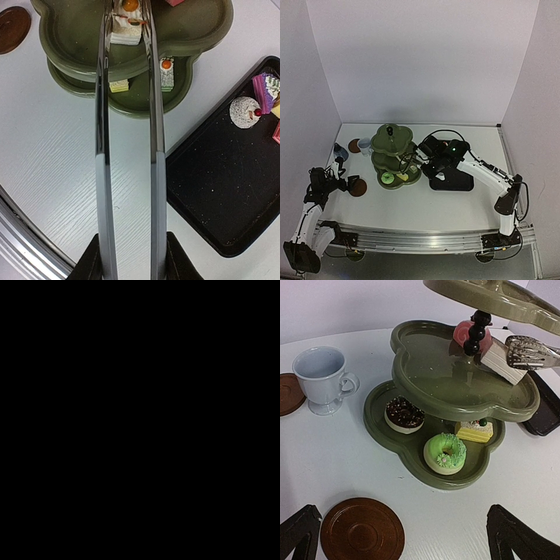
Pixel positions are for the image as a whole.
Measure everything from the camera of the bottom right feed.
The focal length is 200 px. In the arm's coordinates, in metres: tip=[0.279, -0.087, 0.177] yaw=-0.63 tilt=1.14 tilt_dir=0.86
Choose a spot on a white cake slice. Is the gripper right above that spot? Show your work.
White cake slice: at (497, 358)
Where the gripper would land: (379, 540)
Gap right in the image ~ 0.132 m
Gap up in the image ~ 0.199 m
Image right, in the arm's axes = (cos(yaw), sin(yaw)) = (cos(-0.63), sin(-0.63)) = (0.808, -0.589)
Image up, in the arm's axes = (-sin(yaw), cos(yaw)) = (0.589, 0.808)
Move = gap right * image right + gap up * image up = 0.132 * (0.808, -0.589) + 0.199 * (0.589, 0.808) = (0.224, 0.083) m
Target = tip + move = (0.279, -0.087) + (0.224, 0.083) = (0.503, -0.004) m
Length of the move = sqrt(0.224**2 + 0.083**2) = 0.239 m
Lined up (within 0.02 m)? 0.239 >= 0.02, so no
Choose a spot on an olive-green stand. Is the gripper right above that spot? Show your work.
Olive-green stand: at (427, 367)
Where the gripper would land: (379, 540)
Gap right in the image ~ 0.039 m
Gap up in the image ~ 0.191 m
Image right, in the arm's axes = (cos(yaw), sin(yaw)) = (cos(-0.63), sin(-0.63)) = (0.808, -0.589)
Image up, in the arm's axes = (-sin(yaw), cos(yaw)) = (0.589, 0.808)
Move = gap right * image right + gap up * image up = 0.039 * (0.808, -0.589) + 0.191 * (0.589, 0.808) = (0.144, 0.131) m
Target = tip + move = (0.279, -0.087) + (0.144, 0.131) = (0.423, 0.044) m
Length of the move = sqrt(0.144**2 + 0.131**2) = 0.195 m
Lined up (within 0.02 m)? 0.195 >= 0.02, so no
